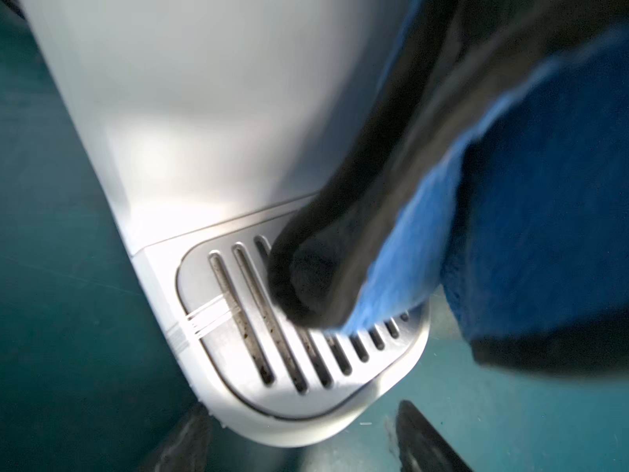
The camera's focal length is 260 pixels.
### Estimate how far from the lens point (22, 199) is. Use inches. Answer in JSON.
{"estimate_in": 4}

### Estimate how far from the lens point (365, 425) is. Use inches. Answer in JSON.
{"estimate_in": 5}

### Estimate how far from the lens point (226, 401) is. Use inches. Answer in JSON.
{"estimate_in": 3}

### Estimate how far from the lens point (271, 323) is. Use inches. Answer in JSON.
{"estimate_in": 4}

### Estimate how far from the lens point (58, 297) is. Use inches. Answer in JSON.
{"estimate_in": 3}

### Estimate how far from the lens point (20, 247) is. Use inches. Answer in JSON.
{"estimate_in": 3}

